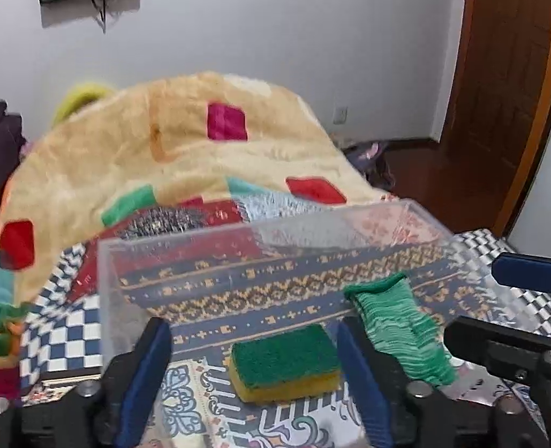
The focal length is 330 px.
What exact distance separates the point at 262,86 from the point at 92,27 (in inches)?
34.92

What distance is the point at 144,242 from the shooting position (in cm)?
19.9

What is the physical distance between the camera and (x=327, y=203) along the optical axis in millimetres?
541

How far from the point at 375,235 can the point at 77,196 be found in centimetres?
48.5

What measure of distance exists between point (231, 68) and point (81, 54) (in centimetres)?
67.9

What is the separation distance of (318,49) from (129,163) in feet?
4.303

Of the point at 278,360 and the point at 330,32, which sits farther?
the point at 330,32

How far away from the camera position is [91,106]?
0.618 metres

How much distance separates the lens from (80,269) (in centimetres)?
32.4

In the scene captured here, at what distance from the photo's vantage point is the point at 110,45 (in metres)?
1.099

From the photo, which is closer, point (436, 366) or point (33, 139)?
point (436, 366)

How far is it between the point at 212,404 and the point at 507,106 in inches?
82.97

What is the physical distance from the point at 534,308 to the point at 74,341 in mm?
461

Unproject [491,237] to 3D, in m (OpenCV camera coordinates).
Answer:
(0.308, 0.015, 0.395)

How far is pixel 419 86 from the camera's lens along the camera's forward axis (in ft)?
6.183

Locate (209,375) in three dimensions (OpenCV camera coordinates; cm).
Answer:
(-4.3, 10.1, 20.1)

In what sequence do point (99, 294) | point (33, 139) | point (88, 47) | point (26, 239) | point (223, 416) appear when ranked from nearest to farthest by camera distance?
point (99, 294)
point (223, 416)
point (26, 239)
point (88, 47)
point (33, 139)

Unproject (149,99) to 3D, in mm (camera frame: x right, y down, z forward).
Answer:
(-253, -258, 605)

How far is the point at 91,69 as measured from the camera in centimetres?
111.8

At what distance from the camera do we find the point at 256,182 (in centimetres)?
54.2

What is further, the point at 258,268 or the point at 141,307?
the point at 258,268

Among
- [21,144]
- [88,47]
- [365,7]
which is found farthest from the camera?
[365,7]

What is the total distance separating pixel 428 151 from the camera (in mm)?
2166
